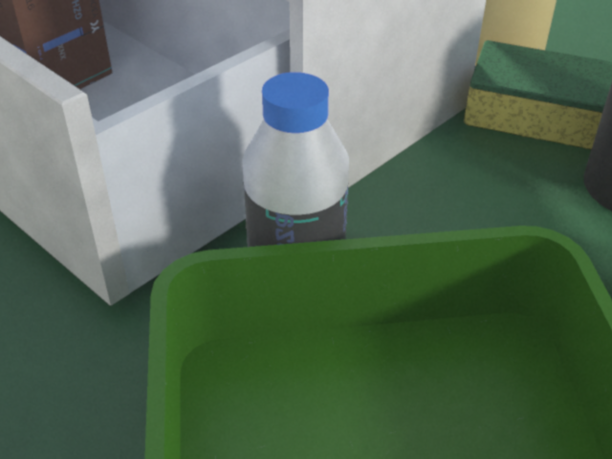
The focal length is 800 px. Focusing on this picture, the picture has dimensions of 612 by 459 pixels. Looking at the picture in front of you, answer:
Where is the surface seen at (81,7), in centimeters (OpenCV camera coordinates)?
(-14.8, -14.7, 53.5)

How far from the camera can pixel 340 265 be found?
386 millimetres

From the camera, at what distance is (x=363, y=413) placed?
1.241 feet

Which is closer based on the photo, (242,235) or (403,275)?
(403,275)

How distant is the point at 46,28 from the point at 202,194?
181 mm

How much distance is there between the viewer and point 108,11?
62.7cm

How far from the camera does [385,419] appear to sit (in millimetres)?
376

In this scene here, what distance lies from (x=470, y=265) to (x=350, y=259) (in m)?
0.063

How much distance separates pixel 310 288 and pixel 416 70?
7.08 inches

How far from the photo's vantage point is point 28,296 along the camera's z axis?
1.437 feet

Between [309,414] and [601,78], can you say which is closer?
[309,414]

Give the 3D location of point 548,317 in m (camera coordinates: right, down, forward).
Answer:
(0.126, 0.046, 0.411)

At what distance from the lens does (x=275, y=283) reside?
1.277 ft

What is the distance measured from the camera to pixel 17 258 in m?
0.460

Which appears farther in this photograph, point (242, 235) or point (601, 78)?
point (601, 78)

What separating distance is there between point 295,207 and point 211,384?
0.098 m

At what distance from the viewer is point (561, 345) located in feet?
1.308
